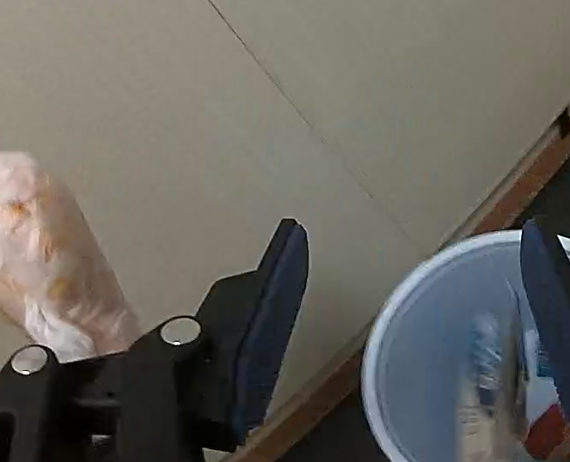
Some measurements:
Q: how much farther is the spot at x=430, y=387 compared to the spot at x=119, y=72
Answer in centimeters. Digits only.
A: 19.3
Q: how much farther is the spot at x=398, y=152 compared to the spot at x=365, y=34
Answer in centimeters. Digits only.
A: 10.8
Q: how much farther is the spot at x=331, y=71 compared to the spot at x=209, y=379
Answer in centimeters. Digits only.
A: 34.4
Q: is the spot at x=315, y=225 further away than 30 cm from cam
Reply YES or NO.
A: YES
